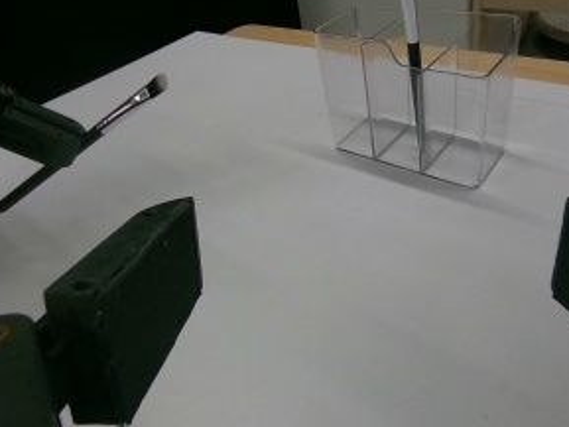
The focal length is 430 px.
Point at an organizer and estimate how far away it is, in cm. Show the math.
Location: (449, 148)
Edge pixels: (325, 88), (509, 102)
Size in pixels = sqrt((509 - 325)**2 + (102 - 88)**2) = 185 px
True size ~ 13.1 cm
Depth = focal length * true size / size in pixels = 430 * 13.1 / 185 = 30.4 cm
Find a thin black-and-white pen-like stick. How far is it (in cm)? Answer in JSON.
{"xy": [154, 87], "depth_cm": 24.6}
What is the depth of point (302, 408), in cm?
19.9
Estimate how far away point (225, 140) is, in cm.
40.3
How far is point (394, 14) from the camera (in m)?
0.32
